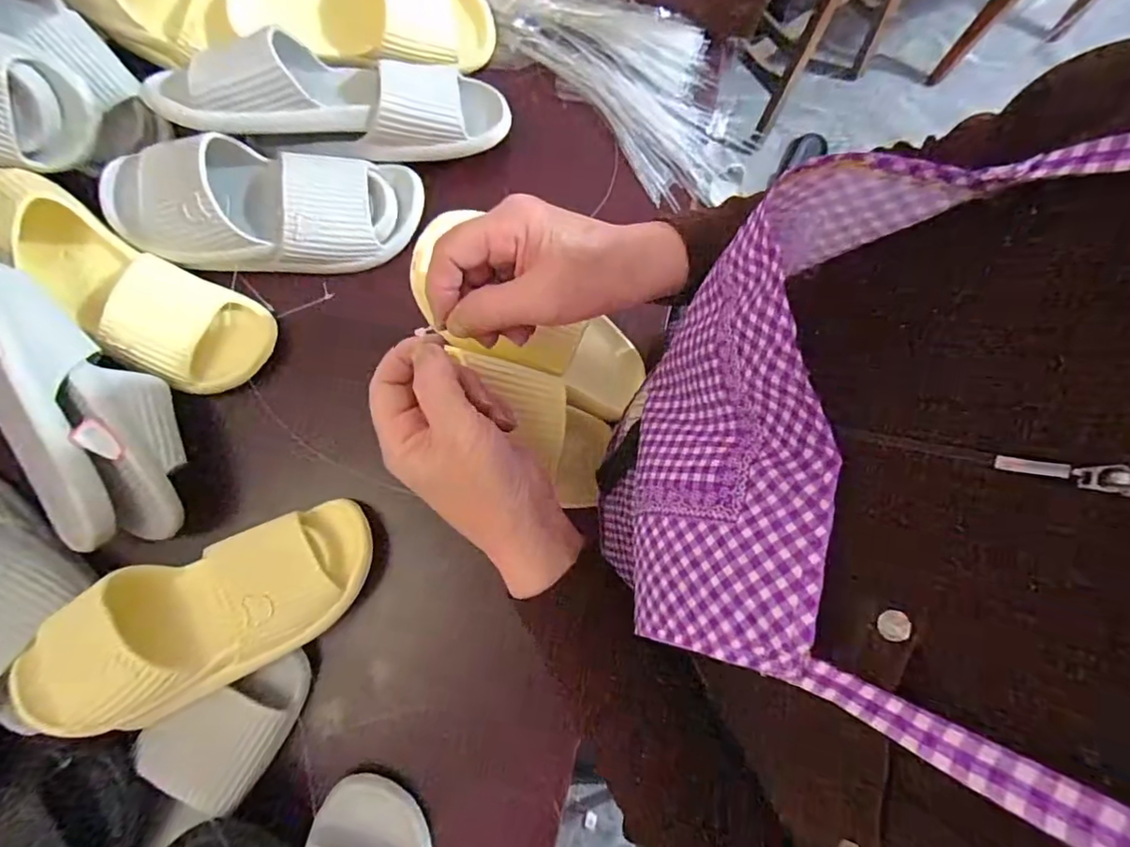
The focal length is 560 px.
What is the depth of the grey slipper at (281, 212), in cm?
52.1
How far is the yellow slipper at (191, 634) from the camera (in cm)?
44.8
